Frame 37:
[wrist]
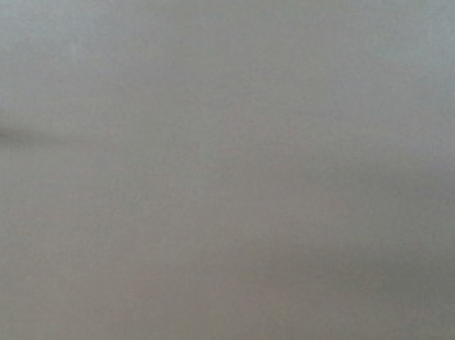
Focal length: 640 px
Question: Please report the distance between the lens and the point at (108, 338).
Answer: 26.6in from the camera.

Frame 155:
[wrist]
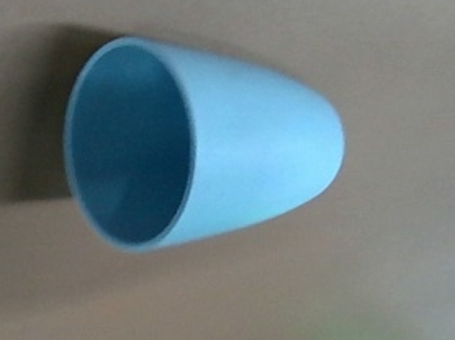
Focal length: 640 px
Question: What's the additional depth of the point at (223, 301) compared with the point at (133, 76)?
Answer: Roughly 5.2in farther from the camera.

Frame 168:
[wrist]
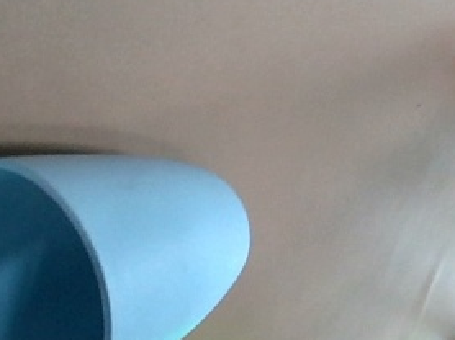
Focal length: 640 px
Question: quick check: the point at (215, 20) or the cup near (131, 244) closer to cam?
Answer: Looks like the cup near (131, 244).

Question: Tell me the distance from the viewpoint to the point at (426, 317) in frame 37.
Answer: The point at (426, 317) in frame 37 sits about 27.5in away.

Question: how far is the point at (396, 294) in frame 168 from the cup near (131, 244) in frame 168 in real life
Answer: I get 25.6in.

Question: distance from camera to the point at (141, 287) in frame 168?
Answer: Around 6.8in.

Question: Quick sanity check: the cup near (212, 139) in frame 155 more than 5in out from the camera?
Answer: yes

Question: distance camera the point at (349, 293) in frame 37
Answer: I'd estimate 27.0in.

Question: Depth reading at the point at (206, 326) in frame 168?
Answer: Roughly 15.0in.

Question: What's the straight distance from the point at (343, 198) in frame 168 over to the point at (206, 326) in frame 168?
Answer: ~6.2in

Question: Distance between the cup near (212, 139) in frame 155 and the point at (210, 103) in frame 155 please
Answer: My estimate is 0.5in.

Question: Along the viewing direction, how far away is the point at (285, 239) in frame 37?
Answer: Around 26.4in.

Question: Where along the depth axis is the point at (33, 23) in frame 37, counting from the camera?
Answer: 24.3in or so.

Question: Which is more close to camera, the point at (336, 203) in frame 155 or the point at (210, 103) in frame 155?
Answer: Closer: the point at (210, 103) in frame 155

